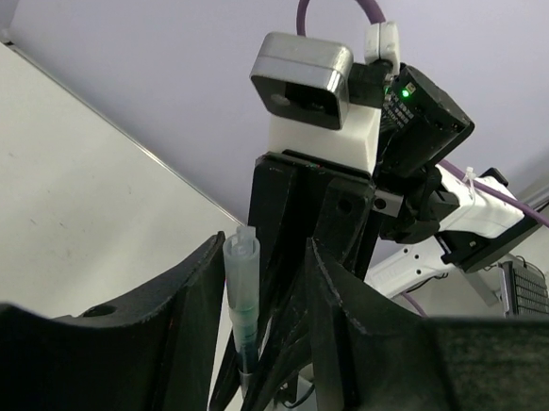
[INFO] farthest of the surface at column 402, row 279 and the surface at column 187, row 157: surface at column 187, row 157
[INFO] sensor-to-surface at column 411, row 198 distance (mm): 291
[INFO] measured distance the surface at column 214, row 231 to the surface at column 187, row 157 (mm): 187
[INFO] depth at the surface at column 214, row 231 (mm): 764
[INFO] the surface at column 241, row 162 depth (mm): 821
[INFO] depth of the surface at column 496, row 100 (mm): 698
